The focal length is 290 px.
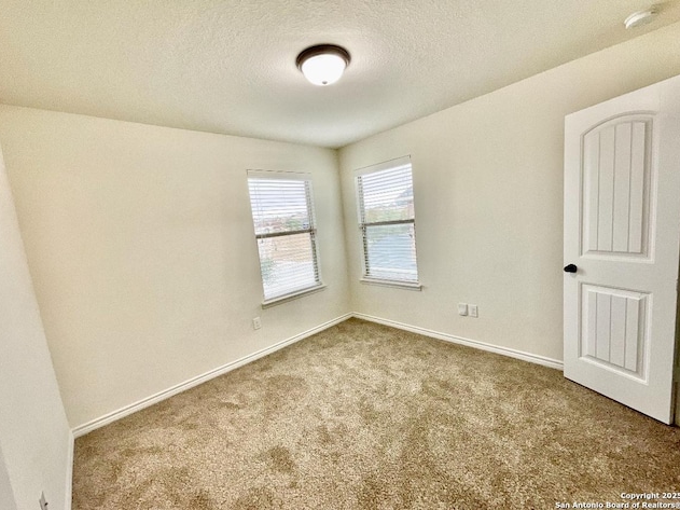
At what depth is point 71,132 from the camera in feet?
6.79

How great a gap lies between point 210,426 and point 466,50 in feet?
9.87

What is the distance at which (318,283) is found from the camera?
3.73 metres

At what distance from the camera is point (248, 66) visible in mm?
1728

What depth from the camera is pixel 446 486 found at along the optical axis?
1.45 metres

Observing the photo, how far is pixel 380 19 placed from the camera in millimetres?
1435

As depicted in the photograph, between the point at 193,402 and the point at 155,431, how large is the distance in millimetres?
346

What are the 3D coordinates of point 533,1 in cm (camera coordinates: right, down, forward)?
(93, -122, 140)

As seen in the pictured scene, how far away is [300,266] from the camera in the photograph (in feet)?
11.6

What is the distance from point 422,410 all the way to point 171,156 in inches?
113

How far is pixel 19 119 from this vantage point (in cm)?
190

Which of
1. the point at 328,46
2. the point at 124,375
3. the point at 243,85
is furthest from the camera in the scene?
the point at 124,375

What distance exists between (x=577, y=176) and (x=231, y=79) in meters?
2.40

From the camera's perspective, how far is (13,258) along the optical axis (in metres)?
1.59

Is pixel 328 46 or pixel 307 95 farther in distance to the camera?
pixel 307 95

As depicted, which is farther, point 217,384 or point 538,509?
point 217,384

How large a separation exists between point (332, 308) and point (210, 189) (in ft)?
6.84

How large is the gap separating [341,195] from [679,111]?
9.77 feet

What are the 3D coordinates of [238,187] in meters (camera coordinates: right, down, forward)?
(-1.04, -0.69, 2.96)

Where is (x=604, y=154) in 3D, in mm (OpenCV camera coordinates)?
(1678, -637, 1858)

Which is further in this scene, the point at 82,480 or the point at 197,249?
the point at 197,249

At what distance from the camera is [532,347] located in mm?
2535

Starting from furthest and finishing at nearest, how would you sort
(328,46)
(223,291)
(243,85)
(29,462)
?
(223,291)
(243,85)
(328,46)
(29,462)
